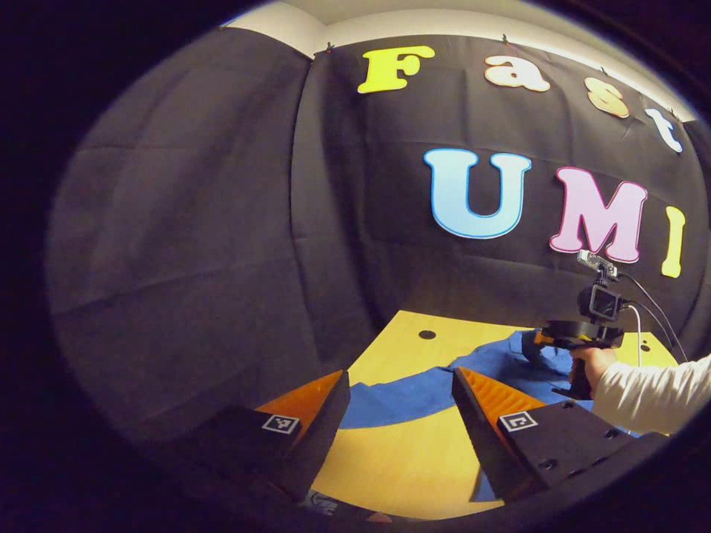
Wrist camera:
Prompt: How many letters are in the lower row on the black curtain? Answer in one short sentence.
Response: There are three letters in the lower row.

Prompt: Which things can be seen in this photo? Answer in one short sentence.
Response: There are colourful letters on a black curtain, a yellow table, blue fabric, gripper jaws, and a hand holding a black device with cables.

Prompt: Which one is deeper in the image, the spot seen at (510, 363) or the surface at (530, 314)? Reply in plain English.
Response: Looks like the surface at (530, 314).

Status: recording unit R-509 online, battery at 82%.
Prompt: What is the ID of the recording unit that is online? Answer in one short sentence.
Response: The recording unit's ID is R-509.

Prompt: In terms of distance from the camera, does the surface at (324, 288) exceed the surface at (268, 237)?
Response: yes

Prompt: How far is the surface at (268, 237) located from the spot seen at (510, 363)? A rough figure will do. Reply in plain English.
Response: I get 85 centimeters.

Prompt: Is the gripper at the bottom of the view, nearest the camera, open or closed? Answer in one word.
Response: Open

